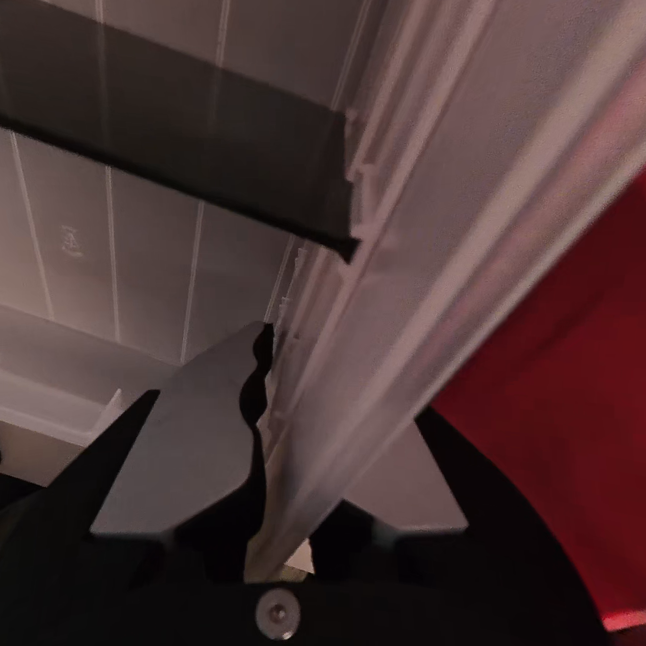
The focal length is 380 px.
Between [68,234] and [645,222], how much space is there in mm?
185

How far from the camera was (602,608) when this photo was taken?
0.212 ft

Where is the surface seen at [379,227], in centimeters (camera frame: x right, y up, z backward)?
(0.7, 1.3, -5.7)

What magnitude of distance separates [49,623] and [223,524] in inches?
1.09

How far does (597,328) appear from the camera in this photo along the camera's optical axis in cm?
9.5

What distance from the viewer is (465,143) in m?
0.045

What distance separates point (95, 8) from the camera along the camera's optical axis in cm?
10.5

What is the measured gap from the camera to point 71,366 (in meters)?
0.172

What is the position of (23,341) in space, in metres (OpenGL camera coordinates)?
(-0.149, -0.010, -0.171)

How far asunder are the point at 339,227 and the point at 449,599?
54mm

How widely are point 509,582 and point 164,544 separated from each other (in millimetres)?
54

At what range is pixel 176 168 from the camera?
5.4 cm

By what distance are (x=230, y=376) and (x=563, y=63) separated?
84mm

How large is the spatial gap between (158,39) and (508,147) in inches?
4.49

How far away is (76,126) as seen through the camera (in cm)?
5.3

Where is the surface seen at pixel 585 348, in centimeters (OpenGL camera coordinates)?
(6.0, -0.7, -9.6)

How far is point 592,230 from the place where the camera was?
0.371 ft

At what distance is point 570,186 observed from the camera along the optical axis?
36 millimetres
